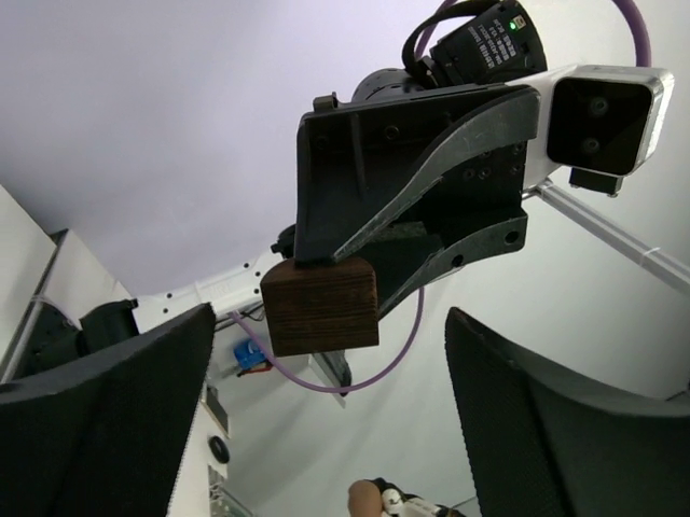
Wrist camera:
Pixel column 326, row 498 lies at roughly 61 in from the camera.
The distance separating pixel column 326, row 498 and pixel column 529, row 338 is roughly 37 in.
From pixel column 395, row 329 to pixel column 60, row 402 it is 42 in.
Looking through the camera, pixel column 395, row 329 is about 43 in away.
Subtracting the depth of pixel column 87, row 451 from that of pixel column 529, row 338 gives 50 in.
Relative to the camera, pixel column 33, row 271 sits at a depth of 25 in.
